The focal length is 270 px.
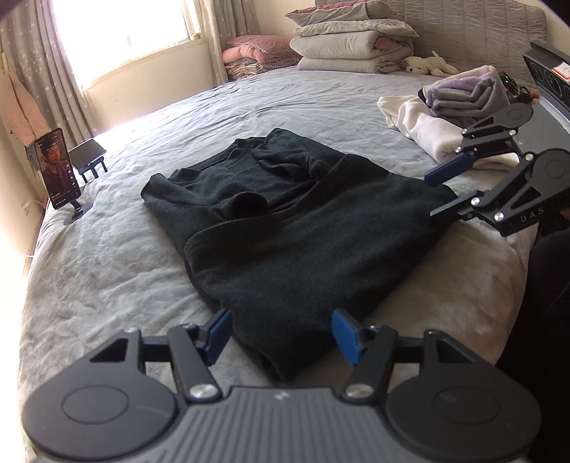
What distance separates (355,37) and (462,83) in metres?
0.986

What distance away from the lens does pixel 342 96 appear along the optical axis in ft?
2.360

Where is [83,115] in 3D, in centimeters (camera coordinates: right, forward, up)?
(-167.5, 157.0, 114.7)

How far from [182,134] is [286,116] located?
0.323 meters

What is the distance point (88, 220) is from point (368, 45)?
4.526ft

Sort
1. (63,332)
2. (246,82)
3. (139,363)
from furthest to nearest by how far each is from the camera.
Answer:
(246,82) > (63,332) > (139,363)

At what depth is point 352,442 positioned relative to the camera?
0.042 meters

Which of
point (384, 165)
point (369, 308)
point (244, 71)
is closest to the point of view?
point (369, 308)

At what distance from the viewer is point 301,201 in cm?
29.2

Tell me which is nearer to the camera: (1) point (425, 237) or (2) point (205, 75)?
(1) point (425, 237)

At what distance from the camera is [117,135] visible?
104.9cm

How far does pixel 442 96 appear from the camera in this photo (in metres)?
0.391

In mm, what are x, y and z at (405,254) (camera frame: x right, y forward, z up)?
(103, 202, -3)

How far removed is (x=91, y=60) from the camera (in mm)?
1449

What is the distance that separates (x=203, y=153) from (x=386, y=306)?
475 mm

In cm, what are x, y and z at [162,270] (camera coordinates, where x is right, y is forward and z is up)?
(-12.9, 27.0, -2.2)

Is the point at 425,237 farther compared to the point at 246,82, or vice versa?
the point at 246,82

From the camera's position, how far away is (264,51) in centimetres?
173.6

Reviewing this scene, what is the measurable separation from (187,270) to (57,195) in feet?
1.431

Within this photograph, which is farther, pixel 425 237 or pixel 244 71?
pixel 244 71

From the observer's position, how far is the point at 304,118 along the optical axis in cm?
58.0

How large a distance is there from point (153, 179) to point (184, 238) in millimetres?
172

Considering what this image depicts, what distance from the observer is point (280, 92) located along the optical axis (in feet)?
2.981
